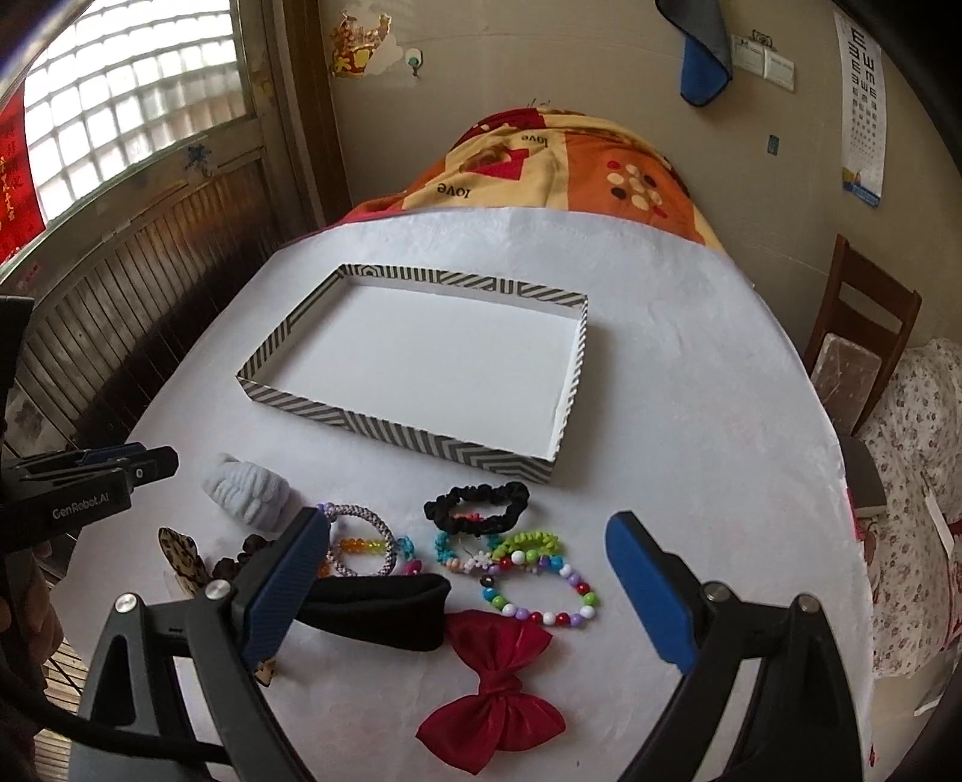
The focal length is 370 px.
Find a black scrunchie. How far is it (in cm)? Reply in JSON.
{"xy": [512, 492], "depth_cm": 26.5}
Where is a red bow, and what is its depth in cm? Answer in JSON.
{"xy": [505, 717], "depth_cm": 15.8}
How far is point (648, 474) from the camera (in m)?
0.28
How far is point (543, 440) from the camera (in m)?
0.31
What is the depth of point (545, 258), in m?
0.45
